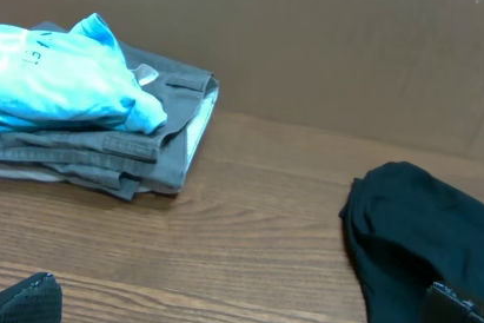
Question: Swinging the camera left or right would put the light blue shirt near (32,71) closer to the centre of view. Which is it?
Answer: Left

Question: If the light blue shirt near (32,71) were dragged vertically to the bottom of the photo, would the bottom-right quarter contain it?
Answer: No

